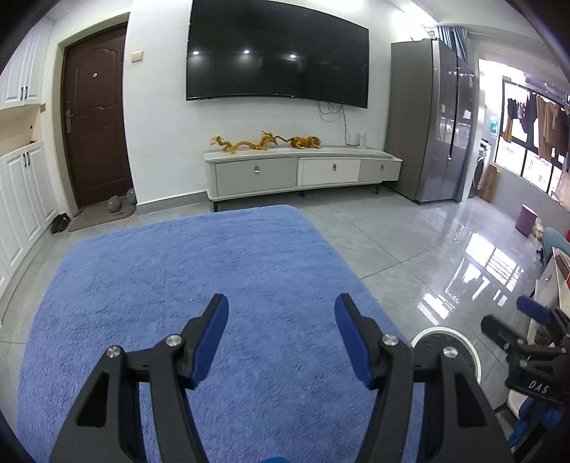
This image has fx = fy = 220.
Are the camera and the surface at <236, 233> separated by more than 0.9 m? Return a boolean.
=> false
What depth would a depth sensor at the camera report for the surface at <455, 191>? Reply in plain English.
=> 2.01 m from the camera.
If I'm looking through this camera, how far away is the surface at <414, 392>? Reply in plain English.
=> Around 0.16 m.
What is the distance between the camera and the surface at <460, 194>? Reply in plain English.
=> I'd estimate 2.04 m.
Check whether the surface at <400, 75> lies at a greater depth than the surface at <251, 66>. Return a boolean.
=> true
Report the depth value at the surface at <268, 101>. Reply in plain English.
=> I'd estimate 1.42 m.
